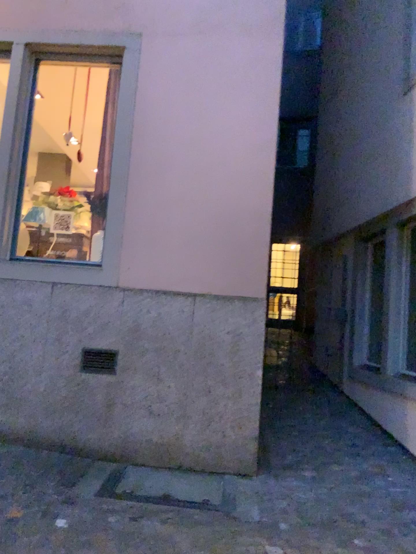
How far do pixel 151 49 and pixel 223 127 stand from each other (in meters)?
1.00

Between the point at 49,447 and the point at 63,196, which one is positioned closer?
the point at 49,447

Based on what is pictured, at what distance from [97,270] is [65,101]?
187 centimetres

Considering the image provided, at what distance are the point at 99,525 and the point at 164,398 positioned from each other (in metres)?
1.27

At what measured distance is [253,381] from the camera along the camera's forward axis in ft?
12.3

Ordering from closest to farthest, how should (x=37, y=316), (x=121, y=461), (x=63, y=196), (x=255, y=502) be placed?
(x=255, y=502), (x=121, y=461), (x=37, y=316), (x=63, y=196)

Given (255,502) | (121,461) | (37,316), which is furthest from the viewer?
(37,316)

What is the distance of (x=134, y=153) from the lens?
407 centimetres

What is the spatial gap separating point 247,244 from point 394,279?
1780mm

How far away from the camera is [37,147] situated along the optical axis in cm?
449

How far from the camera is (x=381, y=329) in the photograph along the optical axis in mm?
4770

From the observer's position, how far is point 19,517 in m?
2.58

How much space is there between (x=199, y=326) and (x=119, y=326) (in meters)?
0.68

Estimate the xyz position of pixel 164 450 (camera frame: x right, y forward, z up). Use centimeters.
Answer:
(-34, 368, -144)

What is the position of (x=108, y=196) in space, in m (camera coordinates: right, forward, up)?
(-0.88, 4.06, 0.66)

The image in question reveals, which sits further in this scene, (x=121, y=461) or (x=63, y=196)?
(x=63, y=196)

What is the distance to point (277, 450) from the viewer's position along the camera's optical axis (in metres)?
4.10

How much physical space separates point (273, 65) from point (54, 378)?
336 centimetres

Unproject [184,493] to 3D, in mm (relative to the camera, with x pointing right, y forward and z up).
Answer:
(-160, 3188, -1550)

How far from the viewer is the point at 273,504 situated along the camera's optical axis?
3129mm

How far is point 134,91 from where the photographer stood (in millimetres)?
4129

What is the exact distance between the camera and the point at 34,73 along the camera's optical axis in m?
4.38

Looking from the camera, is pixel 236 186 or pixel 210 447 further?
pixel 236 186
